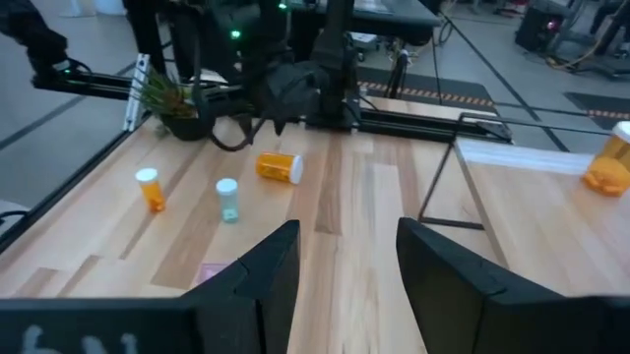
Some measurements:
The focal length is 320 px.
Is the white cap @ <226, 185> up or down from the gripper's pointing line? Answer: Down
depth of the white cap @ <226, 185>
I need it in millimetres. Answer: 414mm
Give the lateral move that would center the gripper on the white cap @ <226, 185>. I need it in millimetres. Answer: Left by 132mm
